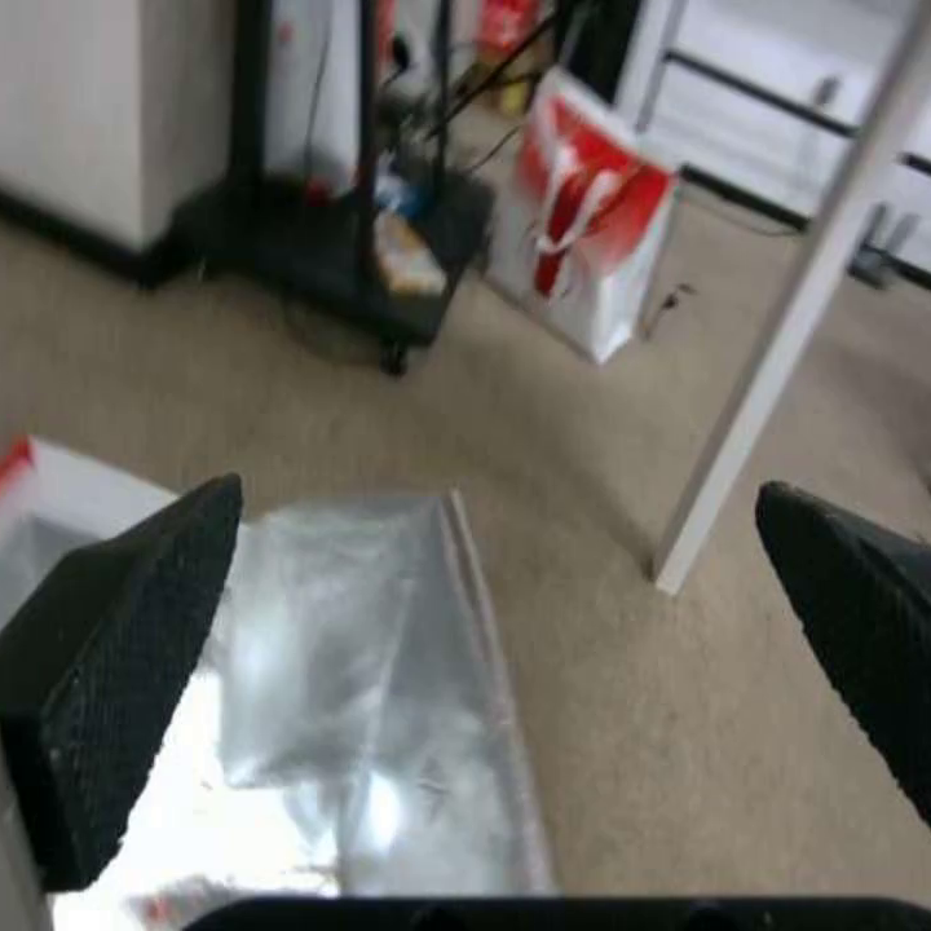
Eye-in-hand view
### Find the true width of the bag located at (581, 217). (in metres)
In reality, the bag located at (581, 217) is 0.290 m wide.

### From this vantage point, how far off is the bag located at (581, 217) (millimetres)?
From where the picture was taken, the bag located at (581, 217) is about 1079 mm away.

